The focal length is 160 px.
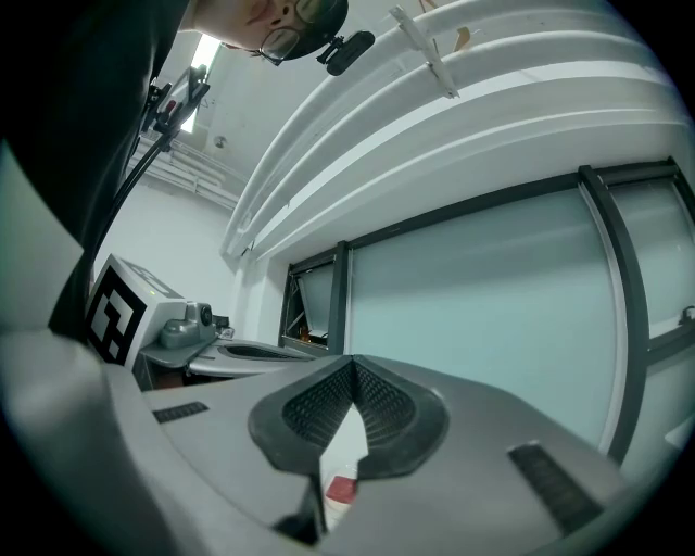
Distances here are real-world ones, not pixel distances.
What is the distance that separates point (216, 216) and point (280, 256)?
63.82 inches

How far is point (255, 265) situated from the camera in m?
2.296

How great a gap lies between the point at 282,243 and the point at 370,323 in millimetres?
1223

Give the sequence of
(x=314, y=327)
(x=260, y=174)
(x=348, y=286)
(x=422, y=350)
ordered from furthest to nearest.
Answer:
(x=314, y=327) > (x=348, y=286) > (x=260, y=174) > (x=422, y=350)

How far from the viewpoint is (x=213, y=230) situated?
212.3 centimetres

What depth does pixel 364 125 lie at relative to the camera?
24.20 inches

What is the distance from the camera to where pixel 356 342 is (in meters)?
1.133

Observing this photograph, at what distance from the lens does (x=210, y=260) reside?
6.804 feet

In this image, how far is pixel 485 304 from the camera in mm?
648

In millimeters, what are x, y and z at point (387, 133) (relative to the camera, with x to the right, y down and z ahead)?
(195, -760, 694)

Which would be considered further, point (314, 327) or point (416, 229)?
point (314, 327)

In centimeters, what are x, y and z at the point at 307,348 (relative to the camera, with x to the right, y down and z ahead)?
(-38.7, 65.2, 140.7)

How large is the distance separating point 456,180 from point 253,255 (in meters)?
2.587

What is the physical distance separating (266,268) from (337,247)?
0.980 m

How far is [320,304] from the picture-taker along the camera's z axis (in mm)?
1731

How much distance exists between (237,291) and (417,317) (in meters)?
2.277

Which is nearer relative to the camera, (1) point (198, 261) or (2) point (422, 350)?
(2) point (422, 350)

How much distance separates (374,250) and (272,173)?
904 mm

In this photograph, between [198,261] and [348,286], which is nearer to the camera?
[348,286]

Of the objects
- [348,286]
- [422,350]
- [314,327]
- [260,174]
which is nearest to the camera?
[422,350]

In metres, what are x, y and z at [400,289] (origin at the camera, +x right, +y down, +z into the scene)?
(0.313, 0.079, 1.003)

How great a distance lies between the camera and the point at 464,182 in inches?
25.64

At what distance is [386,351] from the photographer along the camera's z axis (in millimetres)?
961
